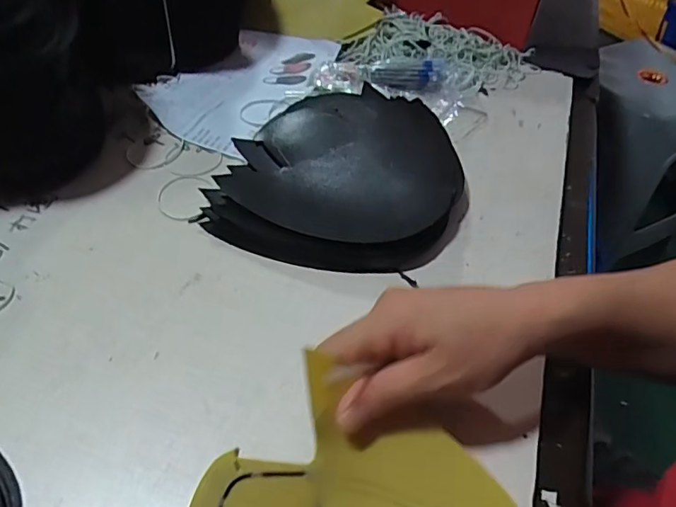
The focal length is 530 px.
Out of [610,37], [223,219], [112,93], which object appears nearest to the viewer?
[223,219]

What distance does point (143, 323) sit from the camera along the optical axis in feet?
1.22

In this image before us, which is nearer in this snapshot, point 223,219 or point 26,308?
point 26,308

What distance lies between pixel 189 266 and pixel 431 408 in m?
0.22

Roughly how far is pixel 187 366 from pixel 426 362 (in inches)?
6.60

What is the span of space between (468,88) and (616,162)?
27.79 inches

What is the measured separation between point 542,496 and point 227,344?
0.22 meters

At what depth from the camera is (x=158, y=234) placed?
1.405 feet

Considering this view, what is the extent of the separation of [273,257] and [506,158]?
24.2 cm

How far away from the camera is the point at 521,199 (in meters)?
0.46

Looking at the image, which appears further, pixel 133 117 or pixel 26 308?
pixel 133 117

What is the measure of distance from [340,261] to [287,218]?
5.5cm

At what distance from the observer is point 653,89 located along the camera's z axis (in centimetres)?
108.7

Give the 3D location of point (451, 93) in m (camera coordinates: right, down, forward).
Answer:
(0.117, -0.165, 0.542)

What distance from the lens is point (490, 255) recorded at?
0.41 metres

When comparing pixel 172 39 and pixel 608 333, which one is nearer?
pixel 608 333

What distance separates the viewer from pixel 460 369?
27.0 cm

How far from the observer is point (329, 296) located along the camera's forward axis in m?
0.39

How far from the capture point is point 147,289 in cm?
39.1

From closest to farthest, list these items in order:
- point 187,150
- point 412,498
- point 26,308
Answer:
point 412,498 → point 26,308 → point 187,150

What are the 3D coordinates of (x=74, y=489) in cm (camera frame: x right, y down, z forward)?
(-14.7, 13.1, 29.3)

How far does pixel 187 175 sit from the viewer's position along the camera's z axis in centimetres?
47.3

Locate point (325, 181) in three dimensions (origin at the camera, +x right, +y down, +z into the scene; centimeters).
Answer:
(-1.0, -6.0, 44.0)
